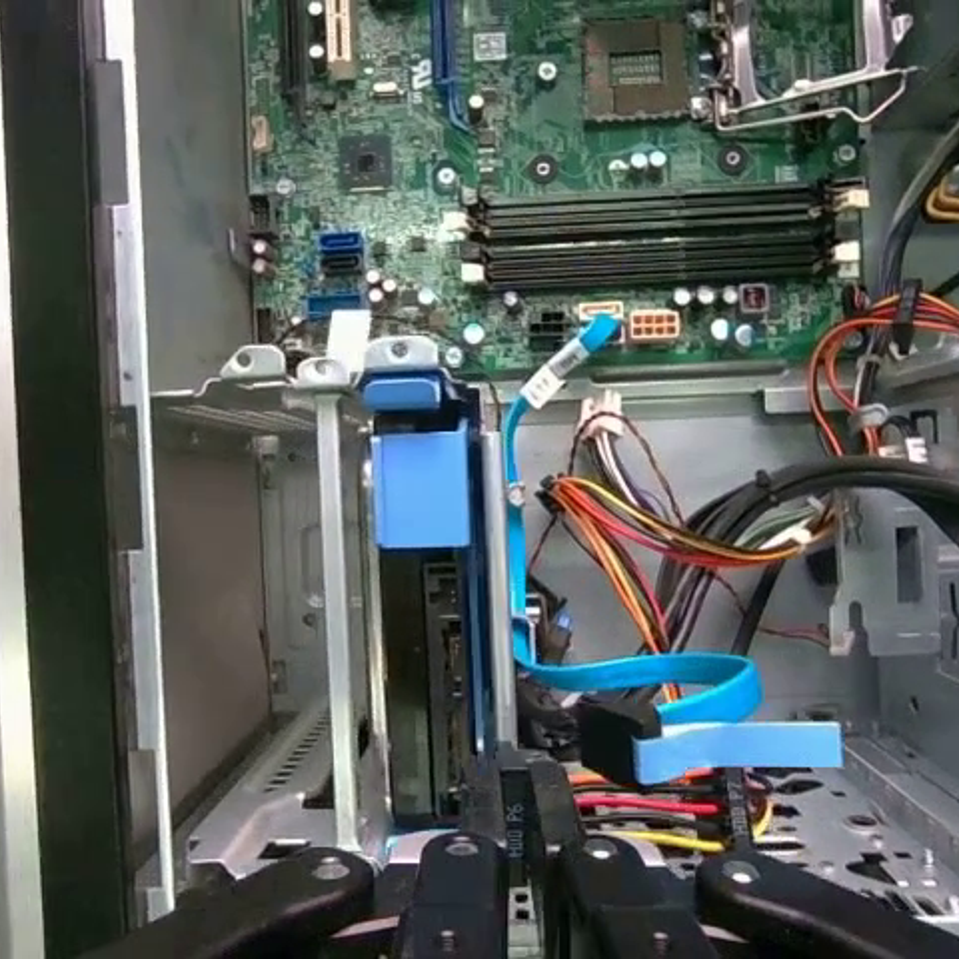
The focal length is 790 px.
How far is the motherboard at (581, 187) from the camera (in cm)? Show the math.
Real size ≈ 23.4 cm
Edges: (250, 187), (850, 187)
Size in the image = 850 − 250 = 600 px
Depth = focal length × real size / size in the image = 790 × 23.4 / 600 = 30.8 cm
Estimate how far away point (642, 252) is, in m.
0.31
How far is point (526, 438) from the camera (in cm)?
32.8
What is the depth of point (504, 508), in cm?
19.2
